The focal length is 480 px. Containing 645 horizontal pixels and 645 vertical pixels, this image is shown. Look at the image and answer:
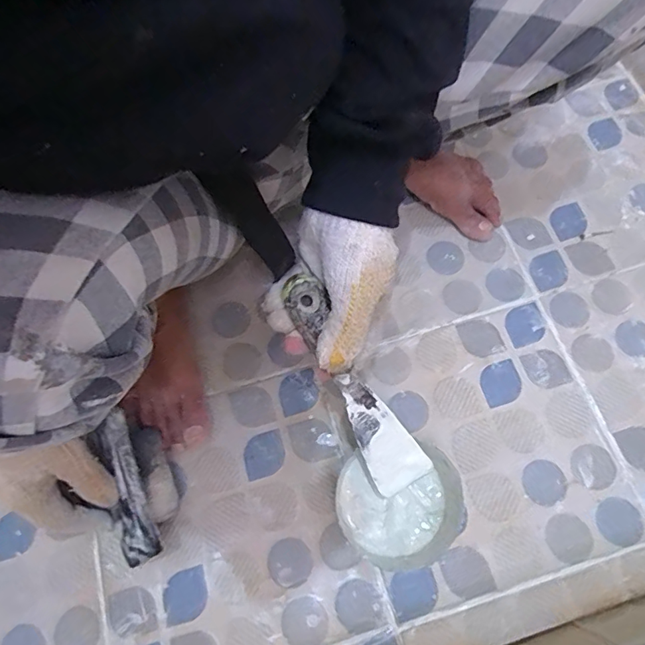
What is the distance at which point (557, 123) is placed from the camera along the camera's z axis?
1.978 feet

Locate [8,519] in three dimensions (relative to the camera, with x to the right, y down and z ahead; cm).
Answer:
(-30.6, 19.3, 46.4)

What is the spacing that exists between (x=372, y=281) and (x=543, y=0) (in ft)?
0.67

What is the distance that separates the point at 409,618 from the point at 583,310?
1.164 ft

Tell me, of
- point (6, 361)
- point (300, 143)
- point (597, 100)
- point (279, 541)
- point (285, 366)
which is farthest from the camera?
point (597, 100)

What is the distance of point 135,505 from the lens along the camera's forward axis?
395 millimetres

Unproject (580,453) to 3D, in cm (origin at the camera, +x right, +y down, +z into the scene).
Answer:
(24.8, 12.6, 45.6)

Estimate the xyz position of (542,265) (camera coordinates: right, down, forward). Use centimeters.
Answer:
(24.7, -6.4, 53.4)

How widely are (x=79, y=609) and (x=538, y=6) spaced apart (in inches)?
23.53

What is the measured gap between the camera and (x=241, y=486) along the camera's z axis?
463mm

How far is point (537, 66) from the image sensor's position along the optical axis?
0.33 metres

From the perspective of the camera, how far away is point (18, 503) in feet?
1.23

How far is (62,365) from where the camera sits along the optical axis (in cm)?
18.3

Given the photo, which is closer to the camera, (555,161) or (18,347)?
(18,347)

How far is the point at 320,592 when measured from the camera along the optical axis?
42.8 cm

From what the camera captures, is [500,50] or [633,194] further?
[633,194]

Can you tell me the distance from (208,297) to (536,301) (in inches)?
14.27

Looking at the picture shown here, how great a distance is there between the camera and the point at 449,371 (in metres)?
0.50

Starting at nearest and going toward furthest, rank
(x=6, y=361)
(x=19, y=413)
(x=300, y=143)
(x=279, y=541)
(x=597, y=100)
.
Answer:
(x=6, y=361), (x=19, y=413), (x=300, y=143), (x=279, y=541), (x=597, y=100)

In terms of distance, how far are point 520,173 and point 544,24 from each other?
29.5cm

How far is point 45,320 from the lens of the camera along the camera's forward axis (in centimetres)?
17.7

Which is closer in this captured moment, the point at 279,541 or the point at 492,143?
the point at 279,541

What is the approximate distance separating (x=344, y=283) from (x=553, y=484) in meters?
0.31
